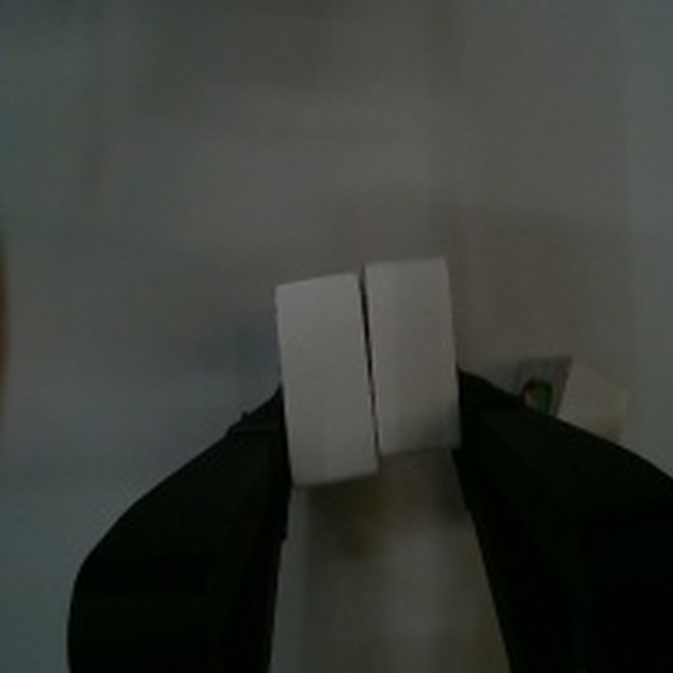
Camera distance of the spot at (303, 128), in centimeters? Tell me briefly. The depth of the spot at (303, 128) is 16.1 cm.
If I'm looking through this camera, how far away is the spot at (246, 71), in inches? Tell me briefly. Measured from the camera, the spot at (246, 71) is 6.3 in away.
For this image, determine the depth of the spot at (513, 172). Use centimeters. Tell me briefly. From the lens, the spot at (513, 172) is about 16.4 cm away.
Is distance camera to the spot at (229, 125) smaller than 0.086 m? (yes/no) no
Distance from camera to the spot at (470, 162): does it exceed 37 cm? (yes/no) no
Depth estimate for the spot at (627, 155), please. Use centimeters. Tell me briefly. The camera sees the spot at (627, 155) at a depth of 16.6 cm.
